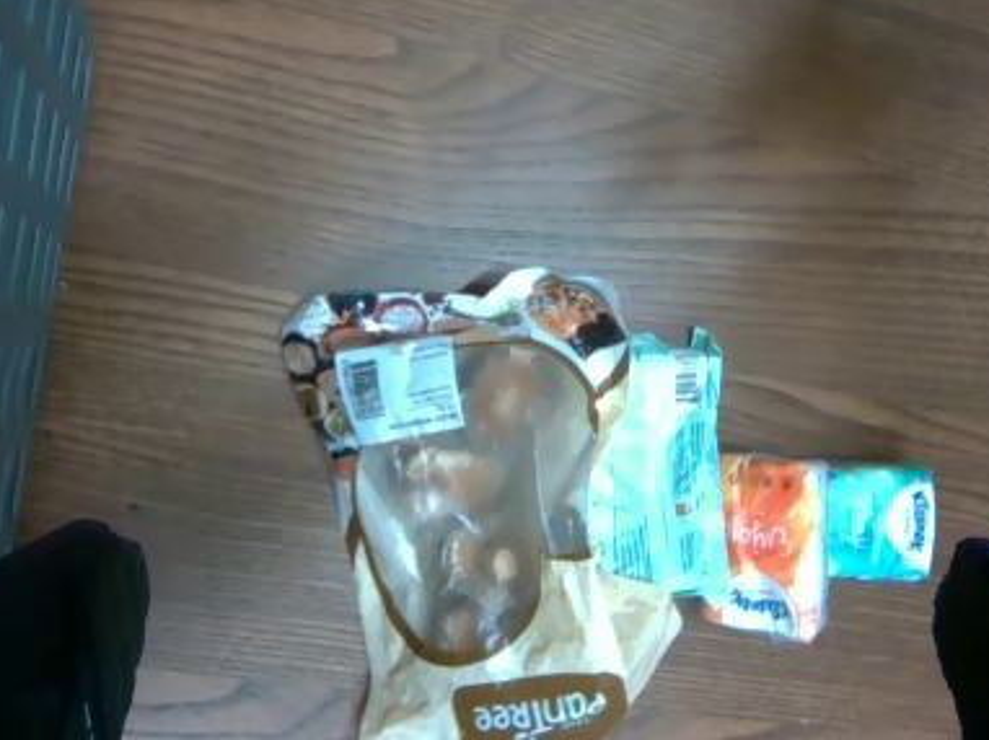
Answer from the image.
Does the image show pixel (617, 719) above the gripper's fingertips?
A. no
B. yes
A
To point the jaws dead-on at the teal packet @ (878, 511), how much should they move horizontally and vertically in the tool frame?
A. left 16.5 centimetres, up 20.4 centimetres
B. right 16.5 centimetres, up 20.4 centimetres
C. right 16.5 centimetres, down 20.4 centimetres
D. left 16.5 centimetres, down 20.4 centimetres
C
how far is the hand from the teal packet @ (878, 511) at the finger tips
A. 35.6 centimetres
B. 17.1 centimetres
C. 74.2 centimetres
A
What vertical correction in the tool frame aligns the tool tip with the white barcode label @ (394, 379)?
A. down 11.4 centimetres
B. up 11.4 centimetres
A
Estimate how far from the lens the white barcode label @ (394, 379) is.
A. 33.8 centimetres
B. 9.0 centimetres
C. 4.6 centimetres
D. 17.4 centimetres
A
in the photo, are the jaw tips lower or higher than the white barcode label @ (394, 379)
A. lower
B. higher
A
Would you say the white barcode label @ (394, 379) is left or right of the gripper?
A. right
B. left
B
